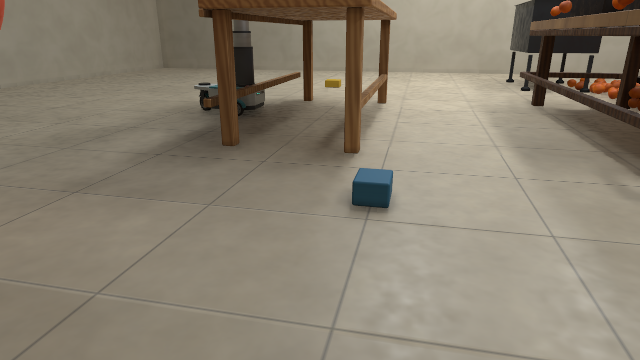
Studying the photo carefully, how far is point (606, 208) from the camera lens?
1578 mm

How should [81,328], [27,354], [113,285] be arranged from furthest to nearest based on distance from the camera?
[113,285], [81,328], [27,354]

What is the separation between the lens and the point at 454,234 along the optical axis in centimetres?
137.4

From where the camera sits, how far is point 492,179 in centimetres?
189.6

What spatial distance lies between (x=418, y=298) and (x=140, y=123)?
2676mm

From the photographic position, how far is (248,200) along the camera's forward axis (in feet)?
5.44

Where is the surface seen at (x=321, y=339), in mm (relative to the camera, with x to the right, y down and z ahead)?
(3, 338, 900)

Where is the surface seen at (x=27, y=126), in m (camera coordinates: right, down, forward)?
(-2.070, -0.379, 3.003)

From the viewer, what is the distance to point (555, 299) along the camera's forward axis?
40.78 inches

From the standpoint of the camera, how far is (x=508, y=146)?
2.46 m

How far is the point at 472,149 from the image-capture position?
239.2cm

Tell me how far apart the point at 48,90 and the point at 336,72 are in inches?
167.69

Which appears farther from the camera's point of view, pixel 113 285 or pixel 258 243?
pixel 258 243

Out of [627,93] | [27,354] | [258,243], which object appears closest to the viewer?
[27,354]

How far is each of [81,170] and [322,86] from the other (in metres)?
3.68

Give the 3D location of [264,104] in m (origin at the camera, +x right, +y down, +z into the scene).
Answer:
(-0.516, -0.702, 3.948)

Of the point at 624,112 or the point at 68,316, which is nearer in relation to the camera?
the point at 68,316

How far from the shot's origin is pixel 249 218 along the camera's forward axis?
1.49 metres

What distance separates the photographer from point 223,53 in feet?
7.53

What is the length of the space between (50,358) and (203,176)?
1.15 metres

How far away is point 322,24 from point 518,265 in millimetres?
6922

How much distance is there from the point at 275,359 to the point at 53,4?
6676mm

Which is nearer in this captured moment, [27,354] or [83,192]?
[27,354]
